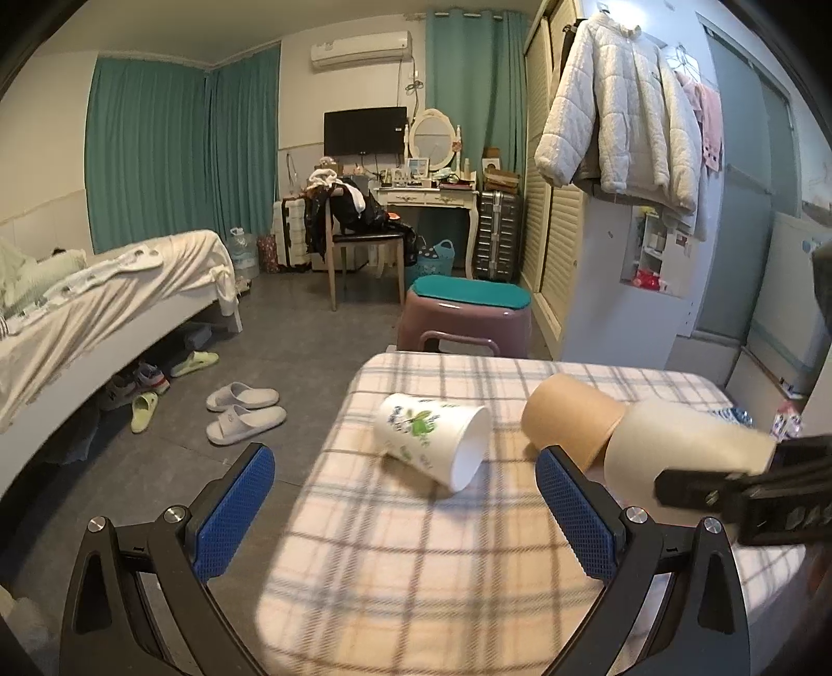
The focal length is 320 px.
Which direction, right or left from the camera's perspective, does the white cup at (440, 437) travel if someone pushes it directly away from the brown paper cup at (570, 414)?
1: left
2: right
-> 1
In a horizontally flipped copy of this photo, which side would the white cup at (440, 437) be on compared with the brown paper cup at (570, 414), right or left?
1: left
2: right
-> 2
